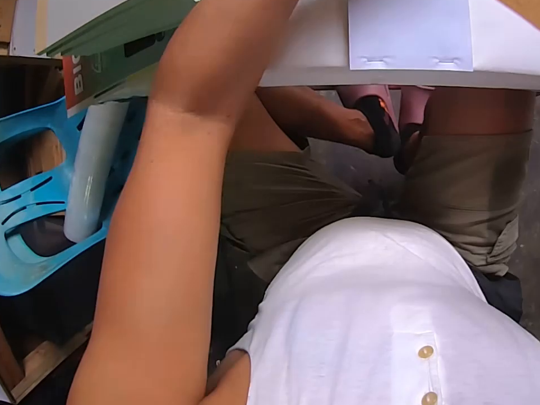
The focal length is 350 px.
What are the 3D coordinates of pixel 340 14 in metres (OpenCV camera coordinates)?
(0.053, -0.161, 0.258)

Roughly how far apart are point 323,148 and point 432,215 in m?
0.642

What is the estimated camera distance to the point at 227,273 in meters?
1.200

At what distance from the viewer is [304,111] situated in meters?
0.583

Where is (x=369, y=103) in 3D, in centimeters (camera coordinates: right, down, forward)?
(19.8, -20.2, 66.0)

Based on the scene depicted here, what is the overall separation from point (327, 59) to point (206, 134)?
12.8 centimetres

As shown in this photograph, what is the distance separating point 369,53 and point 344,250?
0.220 metres

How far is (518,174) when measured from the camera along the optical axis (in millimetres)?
358

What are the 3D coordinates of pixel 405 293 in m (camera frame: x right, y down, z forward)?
(0.119, 0.084, 0.287)

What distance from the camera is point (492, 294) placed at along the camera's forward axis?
0.388 m

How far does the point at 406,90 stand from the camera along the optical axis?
26.63 inches

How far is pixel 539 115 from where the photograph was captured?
821 millimetres

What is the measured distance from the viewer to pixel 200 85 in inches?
8.29

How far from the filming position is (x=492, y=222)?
1.271 ft

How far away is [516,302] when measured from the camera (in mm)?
390
